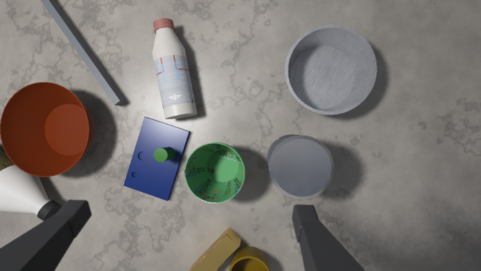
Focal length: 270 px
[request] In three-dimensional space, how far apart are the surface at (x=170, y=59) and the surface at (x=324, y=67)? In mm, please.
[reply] 227
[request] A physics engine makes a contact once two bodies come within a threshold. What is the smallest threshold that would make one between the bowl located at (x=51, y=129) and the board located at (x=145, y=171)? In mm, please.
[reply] 61
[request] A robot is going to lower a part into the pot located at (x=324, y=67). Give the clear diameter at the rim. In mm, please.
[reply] 110
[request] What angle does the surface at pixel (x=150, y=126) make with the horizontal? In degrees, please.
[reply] 0
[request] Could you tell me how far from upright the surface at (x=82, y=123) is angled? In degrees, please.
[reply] 90
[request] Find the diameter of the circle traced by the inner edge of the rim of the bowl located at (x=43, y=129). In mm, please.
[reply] 134
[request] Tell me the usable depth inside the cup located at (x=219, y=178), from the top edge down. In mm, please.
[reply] 72
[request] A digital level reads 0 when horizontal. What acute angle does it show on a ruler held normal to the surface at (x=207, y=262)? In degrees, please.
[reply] 89
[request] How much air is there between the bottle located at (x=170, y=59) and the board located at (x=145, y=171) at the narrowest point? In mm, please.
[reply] 10
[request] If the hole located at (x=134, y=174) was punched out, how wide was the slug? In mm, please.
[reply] 9
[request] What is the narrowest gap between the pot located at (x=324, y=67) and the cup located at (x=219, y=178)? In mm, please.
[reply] 104
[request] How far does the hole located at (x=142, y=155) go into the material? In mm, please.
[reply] 4
